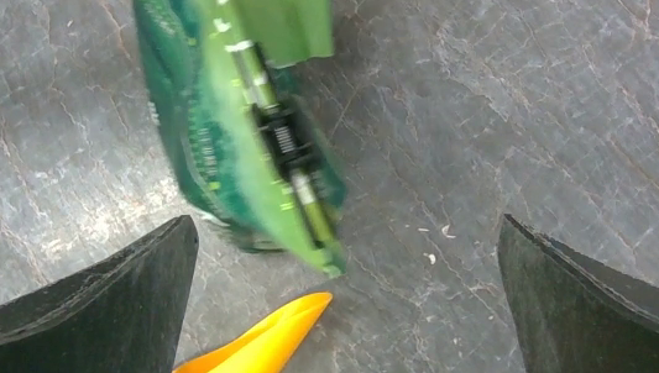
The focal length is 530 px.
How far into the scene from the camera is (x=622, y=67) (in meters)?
0.439

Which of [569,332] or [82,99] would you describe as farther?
[82,99]

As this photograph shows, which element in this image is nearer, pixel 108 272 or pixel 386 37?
pixel 108 272

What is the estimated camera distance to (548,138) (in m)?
0.431

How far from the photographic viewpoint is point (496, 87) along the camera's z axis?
1.444ft

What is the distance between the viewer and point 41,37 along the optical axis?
461mm

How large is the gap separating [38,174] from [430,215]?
319mm

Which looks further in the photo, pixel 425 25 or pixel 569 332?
pixel 425 25

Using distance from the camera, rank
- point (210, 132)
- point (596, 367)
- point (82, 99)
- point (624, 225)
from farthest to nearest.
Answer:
1. point (82, 99)
2. point (624, 225)
3. point (210, 132)
4. point (596, 367)

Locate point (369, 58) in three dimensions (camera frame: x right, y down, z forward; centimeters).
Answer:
(3.4, -10.9, 44.8)

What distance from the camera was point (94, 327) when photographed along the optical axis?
0.094 meters

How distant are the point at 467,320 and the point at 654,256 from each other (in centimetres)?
15.9

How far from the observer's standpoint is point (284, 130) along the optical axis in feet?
0.756

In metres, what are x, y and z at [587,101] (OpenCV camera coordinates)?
(0.218, -0.071, 0.435)

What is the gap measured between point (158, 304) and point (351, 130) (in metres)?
0.329

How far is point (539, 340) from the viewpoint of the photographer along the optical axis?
117mm

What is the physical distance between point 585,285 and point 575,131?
1.242 ft

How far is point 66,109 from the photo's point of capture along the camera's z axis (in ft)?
1.476

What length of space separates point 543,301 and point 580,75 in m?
0.385

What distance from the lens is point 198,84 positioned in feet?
0.956

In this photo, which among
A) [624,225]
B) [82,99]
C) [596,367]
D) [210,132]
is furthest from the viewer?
[82,99]

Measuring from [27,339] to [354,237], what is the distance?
13.95 inches

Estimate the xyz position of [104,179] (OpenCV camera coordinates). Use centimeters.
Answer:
(-18.1, -0.6, 43.9)
